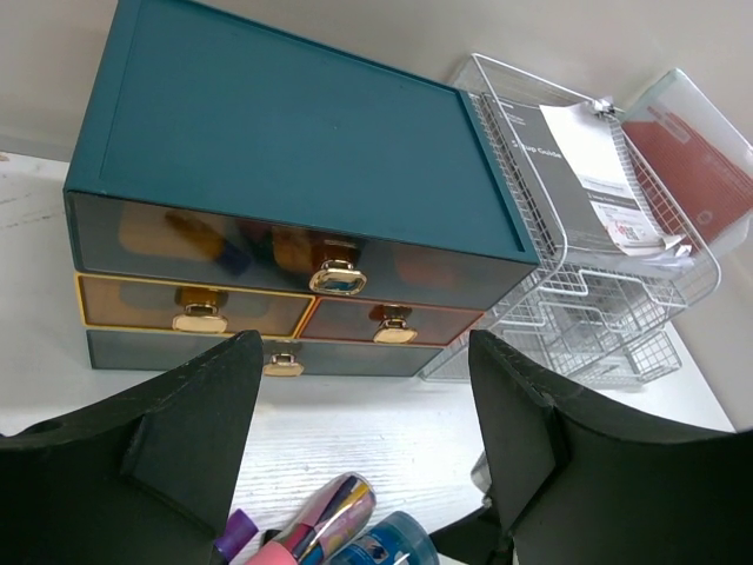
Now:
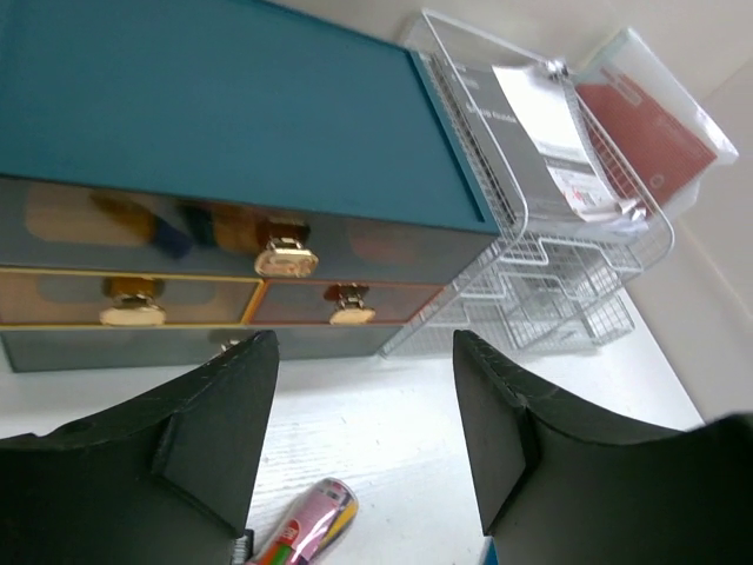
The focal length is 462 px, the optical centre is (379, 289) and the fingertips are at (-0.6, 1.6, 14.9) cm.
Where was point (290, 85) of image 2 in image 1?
[346, 121]
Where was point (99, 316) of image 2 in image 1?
[171, 321]
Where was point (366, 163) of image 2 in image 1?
[413, 193]
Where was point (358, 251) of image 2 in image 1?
[403, 274]
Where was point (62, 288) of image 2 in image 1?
[141, 295]
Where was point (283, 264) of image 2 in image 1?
[334, 282]
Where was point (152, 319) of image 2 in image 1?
[215, 327]
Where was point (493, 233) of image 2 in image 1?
[533, 263]
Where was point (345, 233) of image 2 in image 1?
[392, 257]
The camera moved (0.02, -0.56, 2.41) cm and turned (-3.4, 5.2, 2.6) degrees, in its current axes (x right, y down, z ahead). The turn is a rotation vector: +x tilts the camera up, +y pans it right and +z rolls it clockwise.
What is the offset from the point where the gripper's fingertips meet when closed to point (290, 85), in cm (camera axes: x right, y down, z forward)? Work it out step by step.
Match in image 1: (346, 121)
Lens distortion: small
Corrected for the turn = (346, 121) rotated by (3.4, -5.2, -2.6) degrees = (294, 90)
Parallax in y = 90 - 85 = 5 px, too small to triangulate
Depth by eye ≈ 33.7 cm
Right of the camera ≈ -6.6 cm
Down from the camera ≈ -15.0 cm
From the fingertips = (right, down, depth) - fingertips = (-6.6, -15.0, 33.7) - (-0.6, 1.6, 14.9) = (-6.0, -16.6, 18.8) cm
Between the fingers? no
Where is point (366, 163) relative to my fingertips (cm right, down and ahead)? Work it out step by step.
Match in image 1: (413, 193)
Lens distortion: small
Corrected for the turn = (413, 193) rotated by (3.4, -5.2, -2.6) degrees = (366, 164)
Parallax in y = 164 - 163 = 1 px, too small to triangulate
Depth by eye ≈ 32.9 cm
Right of the camera = (x - centre x) × depth / focal length = (366 - 379) × 32.9 / 462 = -0.9 cm
Down from the camera = (y - centre y) × depth / focal length = (163 - 289) × 32.9 / 462 = -9.0 cm
From the fingertips = (right, down, depth) - fingertips = (-0.9, -9.0, 32.9) - (-0.6, 1.6, 14.9) = (-0.3, -10.6, 18.0) cm
Between the fingers? no
